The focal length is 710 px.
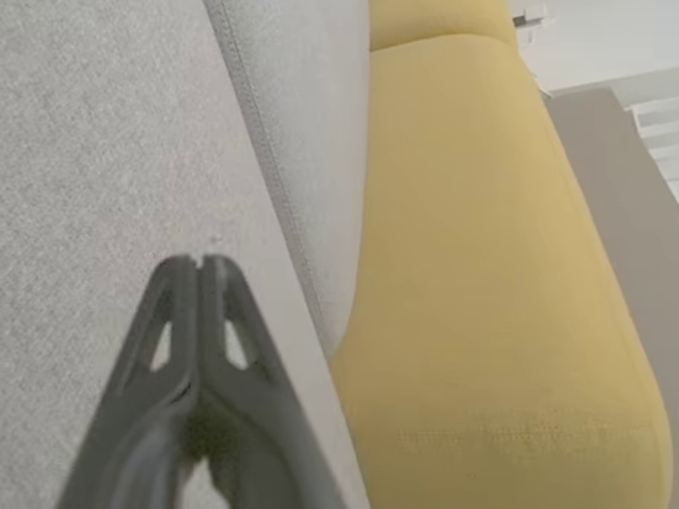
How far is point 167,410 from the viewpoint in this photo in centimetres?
7.5

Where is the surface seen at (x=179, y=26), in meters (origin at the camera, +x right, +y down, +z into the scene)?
(-0.076, -0.110, 0.331)

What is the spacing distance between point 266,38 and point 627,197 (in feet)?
3.754

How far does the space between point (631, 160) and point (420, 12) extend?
0.586m

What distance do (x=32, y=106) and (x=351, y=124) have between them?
29.38 inches

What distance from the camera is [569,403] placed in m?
0.823

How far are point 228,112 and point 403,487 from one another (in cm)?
58.5

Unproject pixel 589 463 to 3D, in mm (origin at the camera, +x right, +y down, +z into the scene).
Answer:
(254, 217, 816)

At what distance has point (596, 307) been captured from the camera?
36.94 inches

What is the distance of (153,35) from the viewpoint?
0.965 feet

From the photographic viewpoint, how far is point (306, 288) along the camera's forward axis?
75.9 cm

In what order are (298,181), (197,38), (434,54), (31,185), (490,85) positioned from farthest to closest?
(434,54) → (490,85) → (298,181) → (197,38) → (31,185)

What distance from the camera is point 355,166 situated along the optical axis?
936mm

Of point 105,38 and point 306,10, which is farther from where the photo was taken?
point 306,10

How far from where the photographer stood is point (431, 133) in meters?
1.330

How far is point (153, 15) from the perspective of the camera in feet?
0.982

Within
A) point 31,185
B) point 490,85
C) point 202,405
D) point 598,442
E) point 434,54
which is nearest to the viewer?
point 202,405

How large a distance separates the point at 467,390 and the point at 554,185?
45.0 cm

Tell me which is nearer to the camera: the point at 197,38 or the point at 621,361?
the point at 197,38

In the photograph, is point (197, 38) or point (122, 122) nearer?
point (122, 122)

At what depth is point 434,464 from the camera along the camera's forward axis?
833mm

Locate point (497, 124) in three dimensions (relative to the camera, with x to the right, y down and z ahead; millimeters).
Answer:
(269, -229, 1310)

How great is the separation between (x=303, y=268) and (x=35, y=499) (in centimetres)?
57.2
